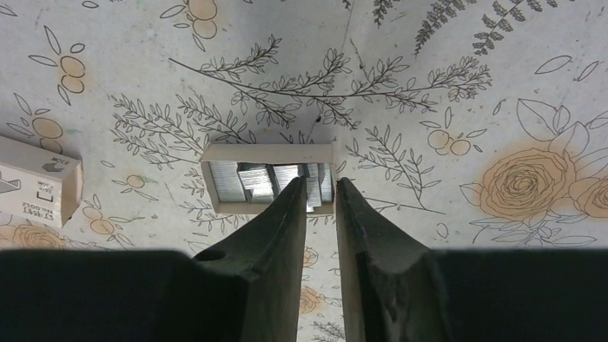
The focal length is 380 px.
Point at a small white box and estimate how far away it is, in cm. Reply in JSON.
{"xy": [13, 177], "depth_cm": 15.9}
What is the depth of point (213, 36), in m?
0.138
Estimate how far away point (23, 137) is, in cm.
16.7
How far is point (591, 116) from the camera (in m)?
0.148
